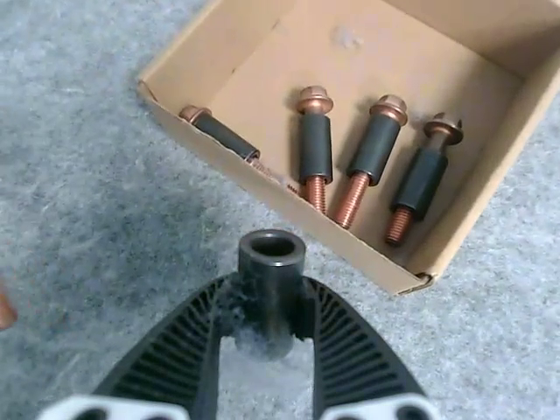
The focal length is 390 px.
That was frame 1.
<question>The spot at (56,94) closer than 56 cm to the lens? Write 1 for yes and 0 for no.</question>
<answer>1</answer>
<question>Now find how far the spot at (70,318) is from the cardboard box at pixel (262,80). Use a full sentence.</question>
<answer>As the crow flies, the cardboard box at pixel (262,80) to the spot at (70,318) is 16.1 cm.</answer>
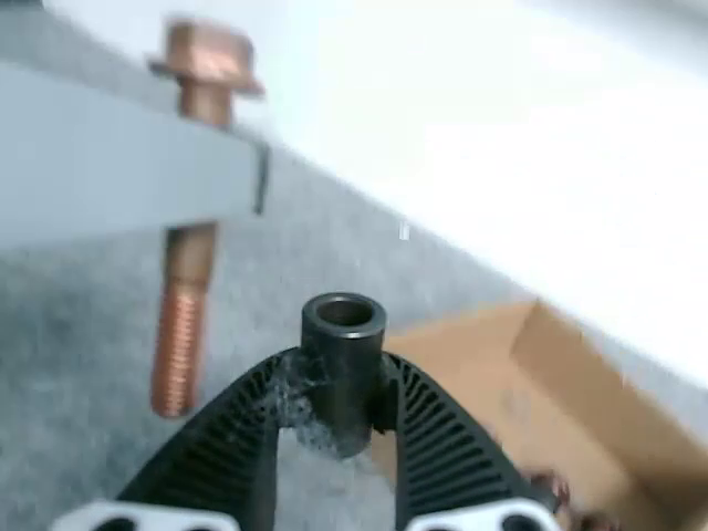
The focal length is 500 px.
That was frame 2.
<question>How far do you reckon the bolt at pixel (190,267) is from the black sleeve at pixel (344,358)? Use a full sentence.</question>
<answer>Measured in 3D, the distance from the bolt at pixel (190,267) to the black sleeve at pixel (344,358) is 3.4 cm.</answer>
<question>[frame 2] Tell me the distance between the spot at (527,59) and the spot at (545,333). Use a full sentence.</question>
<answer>The Euclidean distance from the spot at (527,59) to the spot at (545,333) measures 22.2 cm.</answer>
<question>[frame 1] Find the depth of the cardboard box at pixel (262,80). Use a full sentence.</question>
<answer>The cardboard box at pixel (262,80) appears at a camera distance of 23.0 cm.</answer>
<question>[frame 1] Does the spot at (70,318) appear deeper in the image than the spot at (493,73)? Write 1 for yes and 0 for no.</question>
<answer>0</answer>
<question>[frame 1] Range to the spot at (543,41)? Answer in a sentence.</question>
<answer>The camera's distance to the spot at (543,41) comes out to 20.4 cm.</answer>
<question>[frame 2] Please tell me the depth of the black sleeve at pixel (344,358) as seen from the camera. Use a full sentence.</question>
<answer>The depth at the black sleeve at pixel (344,358) is 9.7 cm.</answer>
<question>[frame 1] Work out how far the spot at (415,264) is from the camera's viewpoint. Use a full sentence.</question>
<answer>In camera coordinates, the spot at (415,264) has a depth of 18.2 cm.</answer>
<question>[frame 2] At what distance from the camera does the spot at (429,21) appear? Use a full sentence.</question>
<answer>The z-distance from the camera to the spot at (429,21) is 42.5 cm.</answer>
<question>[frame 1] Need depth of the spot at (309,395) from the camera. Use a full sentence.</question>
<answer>In camera coordinates, the spot at (309,395) has a depth of 18.1 cm.</answer>
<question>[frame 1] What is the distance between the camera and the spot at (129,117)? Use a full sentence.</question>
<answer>The image puts the spot at (129,117) at a depth of 22.4 cm.</answer>
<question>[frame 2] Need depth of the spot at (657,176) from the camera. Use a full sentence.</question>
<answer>The spot at (657,176) has a depth from the camera of 39.3 cm.</answer>
